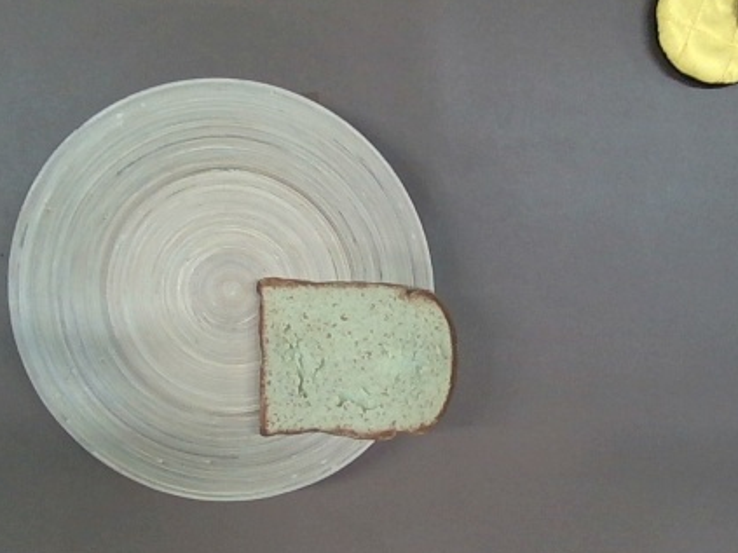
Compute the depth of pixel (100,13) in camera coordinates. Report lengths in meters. 0.507 m from the camera.
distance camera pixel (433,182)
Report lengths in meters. Looks like 0.517 m.
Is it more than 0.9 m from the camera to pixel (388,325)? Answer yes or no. No.
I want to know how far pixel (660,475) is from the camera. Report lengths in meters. About 0.533 m from the camera.
